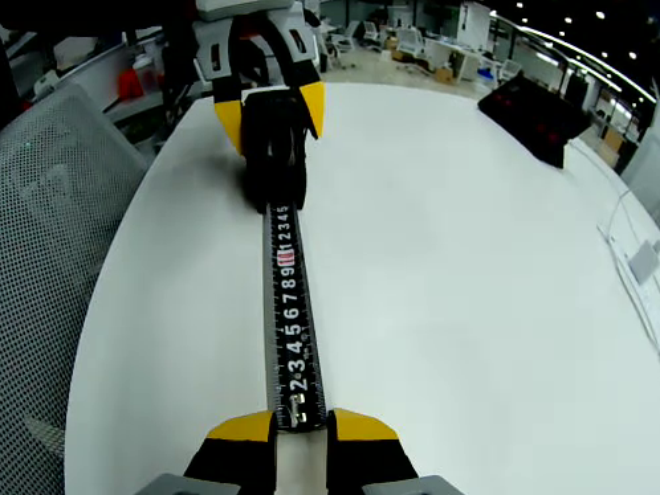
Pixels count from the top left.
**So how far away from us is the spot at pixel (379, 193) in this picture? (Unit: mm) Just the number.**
232

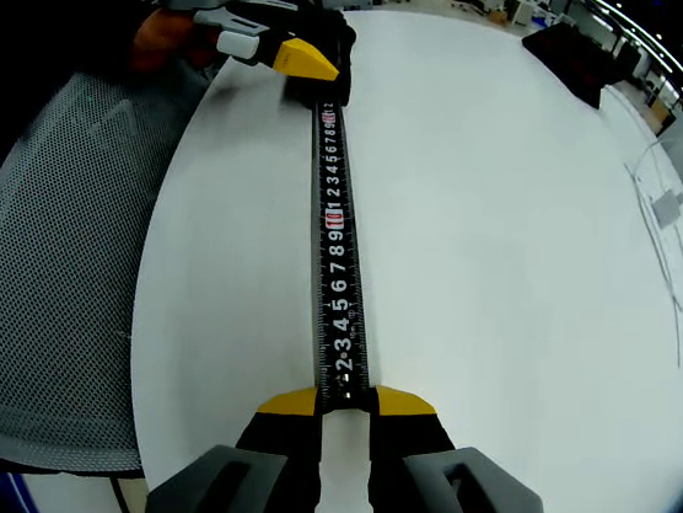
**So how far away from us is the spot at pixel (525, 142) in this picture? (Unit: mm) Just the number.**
178

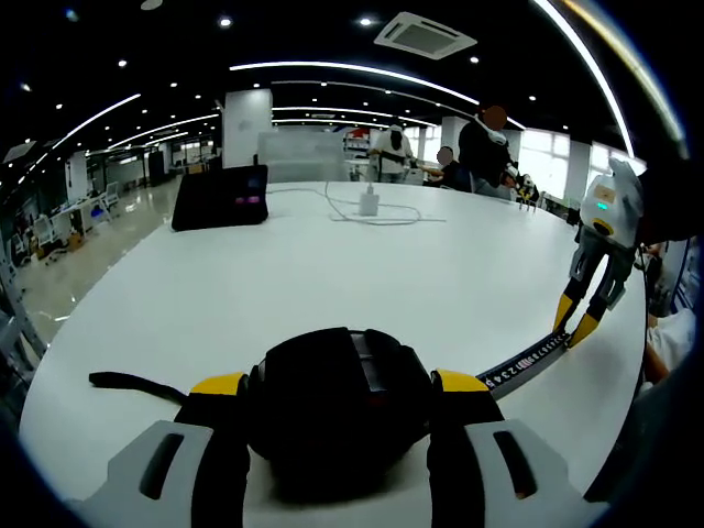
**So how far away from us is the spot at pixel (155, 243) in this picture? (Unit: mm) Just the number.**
374

